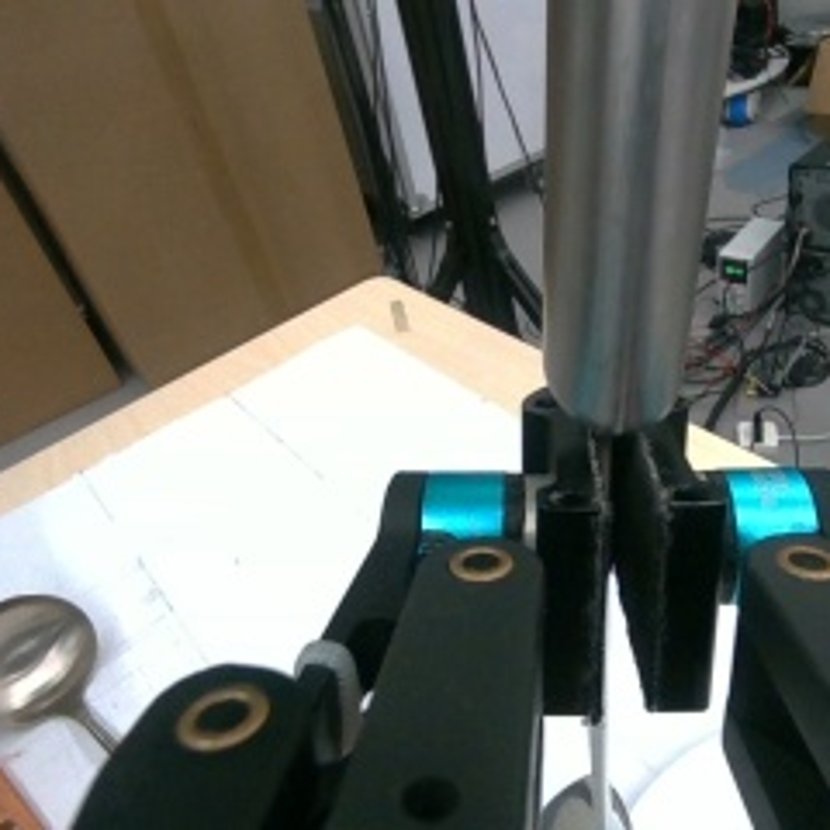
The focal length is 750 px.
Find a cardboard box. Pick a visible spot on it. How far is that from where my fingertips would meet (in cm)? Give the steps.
Where the fingertips would meet: at (579, 457), depth: about 11.2 cm
Cardboard box: at (153, 98), depth: about 170.1 cm
Forward = object depth - fingertip depth = 170.1 - 11.2 = 158.9 cm
Right of the fingertips: about -84.2 cm
Down from the fingertips: about -72.3 cm
Distance = sqrt(forward^2 + right^2 + down^2) = sqrt(158.9^2 + (-84.2)^2 + (-72.3)^2) = 193.8 cm
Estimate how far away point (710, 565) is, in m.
0.079
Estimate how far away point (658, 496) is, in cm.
8.2
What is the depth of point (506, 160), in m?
2.463
